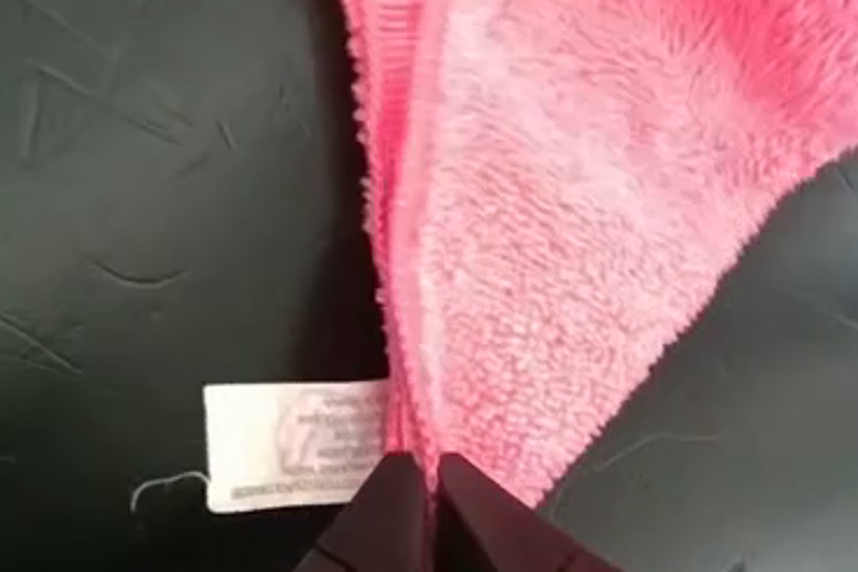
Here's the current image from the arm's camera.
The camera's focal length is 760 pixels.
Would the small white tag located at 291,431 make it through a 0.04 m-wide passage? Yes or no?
Yes
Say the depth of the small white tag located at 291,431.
Roughly 12.1 cm
